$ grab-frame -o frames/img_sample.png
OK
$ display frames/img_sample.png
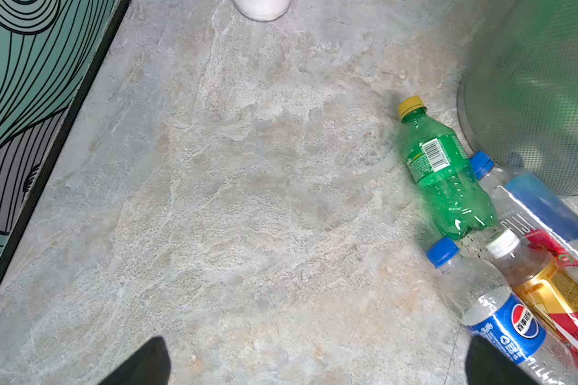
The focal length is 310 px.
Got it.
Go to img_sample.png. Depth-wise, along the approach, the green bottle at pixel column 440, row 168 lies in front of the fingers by 22.9 centimeters.
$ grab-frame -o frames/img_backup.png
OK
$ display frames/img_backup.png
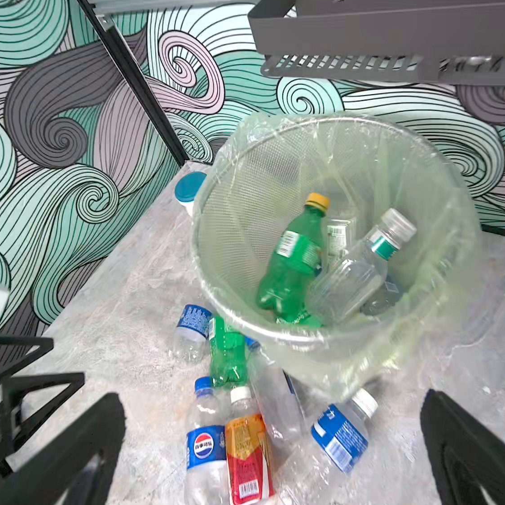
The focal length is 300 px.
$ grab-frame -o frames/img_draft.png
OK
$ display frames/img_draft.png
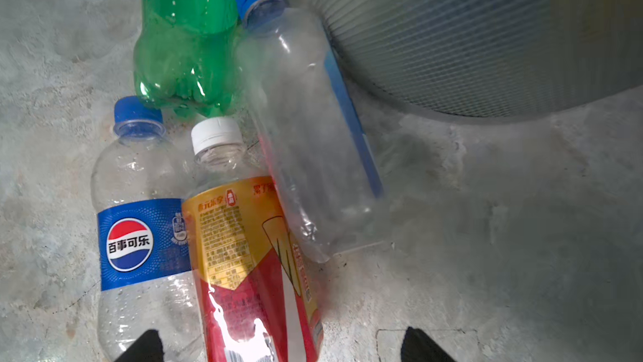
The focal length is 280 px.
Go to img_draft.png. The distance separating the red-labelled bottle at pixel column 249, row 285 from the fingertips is 4.0 centimeters.
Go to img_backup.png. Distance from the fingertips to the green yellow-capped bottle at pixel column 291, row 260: 30.6 centimeters.
